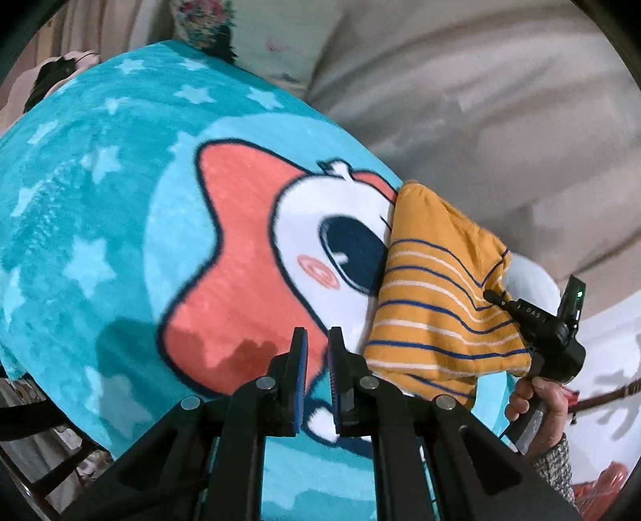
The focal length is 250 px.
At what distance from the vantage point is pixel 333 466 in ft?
0.590

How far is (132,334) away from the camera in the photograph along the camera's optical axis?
14.2 centimetres

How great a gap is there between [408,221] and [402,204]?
37 millimetres

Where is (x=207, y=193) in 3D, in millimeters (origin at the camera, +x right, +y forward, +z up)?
(-109, 213, 74)

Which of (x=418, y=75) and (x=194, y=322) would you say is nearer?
(x=194, y=322)

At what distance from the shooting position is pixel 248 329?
0.628 feet

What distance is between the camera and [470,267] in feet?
0.946

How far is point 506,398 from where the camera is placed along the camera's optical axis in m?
0.371

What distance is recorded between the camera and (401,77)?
28.4cm

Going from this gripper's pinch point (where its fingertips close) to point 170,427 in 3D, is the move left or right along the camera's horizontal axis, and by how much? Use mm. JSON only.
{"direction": "left", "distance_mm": 43}

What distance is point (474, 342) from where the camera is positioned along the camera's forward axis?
0.779ft

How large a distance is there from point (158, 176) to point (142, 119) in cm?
9.8

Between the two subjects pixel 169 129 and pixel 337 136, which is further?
pixel 337 136

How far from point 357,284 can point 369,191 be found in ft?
0.488

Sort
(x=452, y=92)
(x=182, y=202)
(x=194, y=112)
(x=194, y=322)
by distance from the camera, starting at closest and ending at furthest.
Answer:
(x=194, y=322)
(x=182, y=202)
(x=194, y=112)
(x=452, y=92)

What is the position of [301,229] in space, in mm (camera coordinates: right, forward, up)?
(-19, 254, 43)

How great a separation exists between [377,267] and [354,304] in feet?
0.202

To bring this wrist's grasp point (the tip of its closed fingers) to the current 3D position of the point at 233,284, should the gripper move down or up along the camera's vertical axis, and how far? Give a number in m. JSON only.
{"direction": "up", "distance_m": 0.023}

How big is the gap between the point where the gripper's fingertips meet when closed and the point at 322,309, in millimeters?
103

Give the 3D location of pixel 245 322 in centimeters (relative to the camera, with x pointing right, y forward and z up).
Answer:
(-6.1, 19.2, -4.3)

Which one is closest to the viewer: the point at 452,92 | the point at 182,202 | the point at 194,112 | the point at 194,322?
the point at 194,322

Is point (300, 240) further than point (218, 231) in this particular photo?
Yes

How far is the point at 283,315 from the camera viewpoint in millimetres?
211

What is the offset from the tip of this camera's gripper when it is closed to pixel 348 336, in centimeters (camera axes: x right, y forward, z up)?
(2.9, 10.7, -3.1)

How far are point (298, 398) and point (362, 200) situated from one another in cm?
29.1

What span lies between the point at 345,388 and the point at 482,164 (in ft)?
1.445

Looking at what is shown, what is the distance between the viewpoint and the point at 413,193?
321mm
